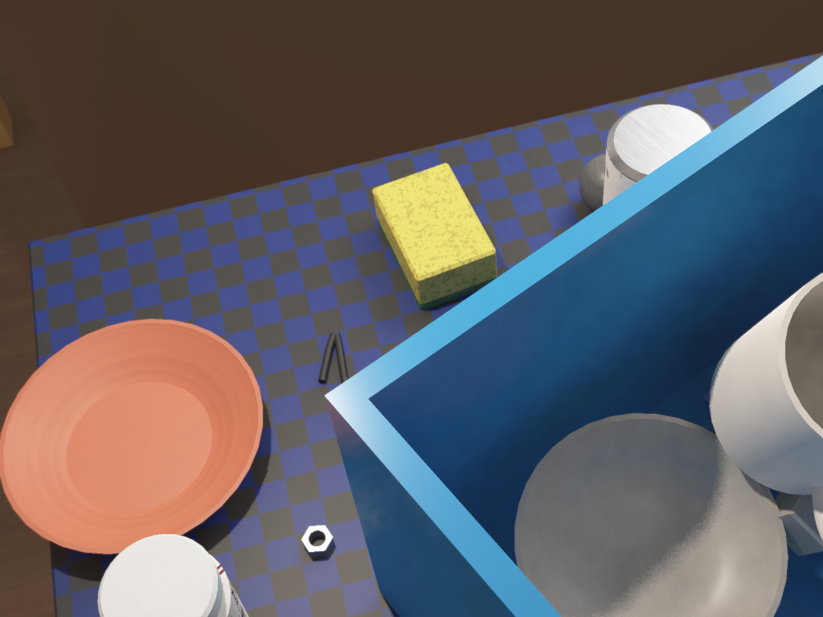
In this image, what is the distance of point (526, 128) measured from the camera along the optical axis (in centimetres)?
90.8

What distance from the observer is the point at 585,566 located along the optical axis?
2.073ft

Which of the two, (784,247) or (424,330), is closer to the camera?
(424,330)

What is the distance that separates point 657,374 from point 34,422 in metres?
0.39

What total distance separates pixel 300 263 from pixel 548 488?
0.960 feet

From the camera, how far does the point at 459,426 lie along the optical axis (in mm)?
604

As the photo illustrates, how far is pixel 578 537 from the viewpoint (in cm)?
63.8

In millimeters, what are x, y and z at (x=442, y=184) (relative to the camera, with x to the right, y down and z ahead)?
(21, -84, 836)

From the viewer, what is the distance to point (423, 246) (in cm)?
80.7

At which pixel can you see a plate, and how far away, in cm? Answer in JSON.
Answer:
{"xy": [130, 435], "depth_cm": 78.1}

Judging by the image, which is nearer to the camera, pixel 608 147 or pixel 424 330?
pixel 424 330

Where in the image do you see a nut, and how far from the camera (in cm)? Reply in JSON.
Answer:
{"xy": [314, 533], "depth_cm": 73.0}

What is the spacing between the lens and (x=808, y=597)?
68.4cm

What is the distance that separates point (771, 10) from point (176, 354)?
0.69 metres

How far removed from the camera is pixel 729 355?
61.1 centimetres

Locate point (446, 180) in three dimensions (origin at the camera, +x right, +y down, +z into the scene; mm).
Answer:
(24, -87, 838)

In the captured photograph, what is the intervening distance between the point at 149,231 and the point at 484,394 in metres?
0.38

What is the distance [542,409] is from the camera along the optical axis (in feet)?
2.14

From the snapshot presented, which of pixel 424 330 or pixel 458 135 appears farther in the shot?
pixel 458 135
